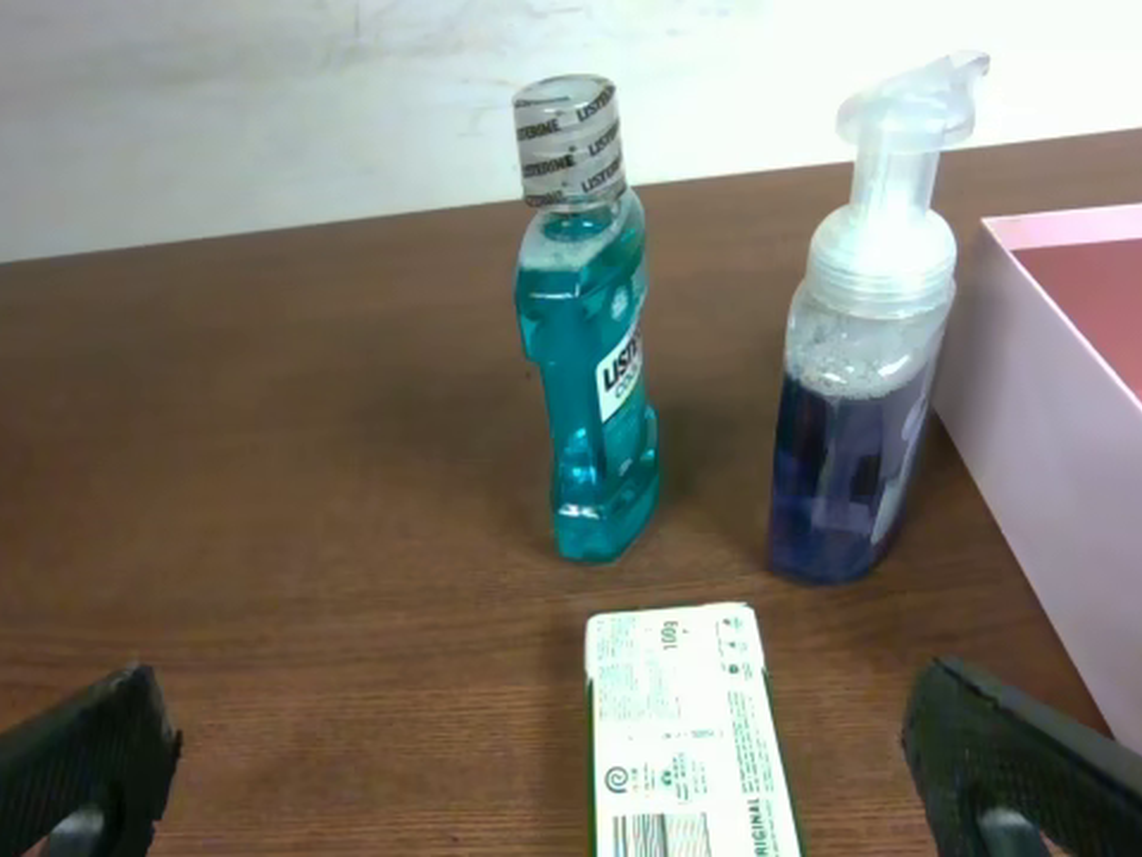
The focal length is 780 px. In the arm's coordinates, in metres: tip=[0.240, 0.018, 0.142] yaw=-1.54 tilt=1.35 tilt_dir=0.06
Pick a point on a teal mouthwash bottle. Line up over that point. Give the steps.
Teal mouthwash bottle: at (579, 289)
Spot straight below the gripper: below the image
Gap right in the image ≈ 0.007 m
Gap up in the image ≈ 0.159 m
Image right, in the arm's axes = (cos(yaw), sin(yaw)) = (cos(-1.54), sin(-1.54)) = (0.031, -1.000)
Image up, in the arm's axes = (-sin(yaw), cos(yaw)) = (1.000, 0.031)
Move = gap right × image right + gap up × image up = 0.007 × (0.031, -1.000) + 0.159 × (1.000, 0.031) = (0.159, -0.002) m
New position = tip + move = (0.240, 0.018) + (0.159, -0.002) = (0.399, 0.016) m
Distance to move = √(0.159² + (-0.002)²) = 0.159 m
Lined up already (within 0.02 m)? 0.159 ≥ 0.02, so no
